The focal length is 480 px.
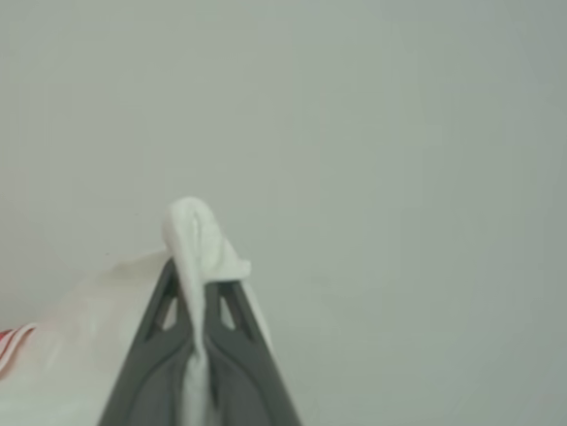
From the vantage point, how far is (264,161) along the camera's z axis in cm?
30.0

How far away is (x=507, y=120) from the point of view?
34.0cm

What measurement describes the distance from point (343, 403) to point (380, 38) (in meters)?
0.239

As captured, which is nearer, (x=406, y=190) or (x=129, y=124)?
(x=129, y=124)

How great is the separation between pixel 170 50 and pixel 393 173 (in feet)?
0.536

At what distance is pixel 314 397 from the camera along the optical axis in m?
0.317

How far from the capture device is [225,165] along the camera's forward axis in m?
0.292

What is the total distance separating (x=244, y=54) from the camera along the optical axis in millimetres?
313

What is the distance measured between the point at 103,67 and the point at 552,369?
35.1 centimetres

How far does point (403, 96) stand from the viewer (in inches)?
12.98

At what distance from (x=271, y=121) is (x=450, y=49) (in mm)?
124

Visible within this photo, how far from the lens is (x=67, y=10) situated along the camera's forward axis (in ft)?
0.933

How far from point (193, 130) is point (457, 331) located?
21.1cm

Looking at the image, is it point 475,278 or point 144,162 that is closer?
point 144,162

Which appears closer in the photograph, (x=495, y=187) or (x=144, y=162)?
(x=144, y=162)

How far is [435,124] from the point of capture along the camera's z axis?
333 millimetres

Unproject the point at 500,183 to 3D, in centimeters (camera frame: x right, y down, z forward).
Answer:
(14.0, -1.8, 34.2)

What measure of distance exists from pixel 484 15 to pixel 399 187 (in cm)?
12.1

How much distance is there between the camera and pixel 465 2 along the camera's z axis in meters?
0.328

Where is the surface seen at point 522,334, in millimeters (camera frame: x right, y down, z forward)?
(154, 79, 333)

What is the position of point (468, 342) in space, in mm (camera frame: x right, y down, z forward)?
(117, 83, 324)
